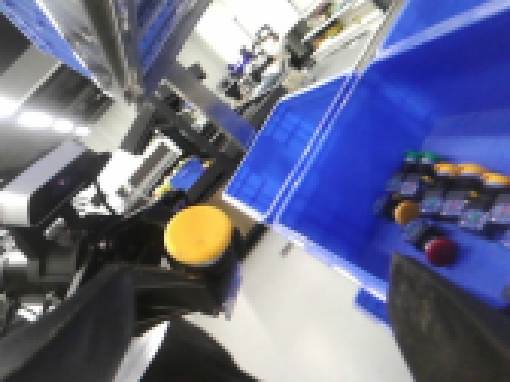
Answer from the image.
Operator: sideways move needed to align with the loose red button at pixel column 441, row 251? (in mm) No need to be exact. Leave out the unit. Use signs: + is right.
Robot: 225
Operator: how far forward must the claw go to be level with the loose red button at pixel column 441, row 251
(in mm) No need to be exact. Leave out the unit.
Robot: 327
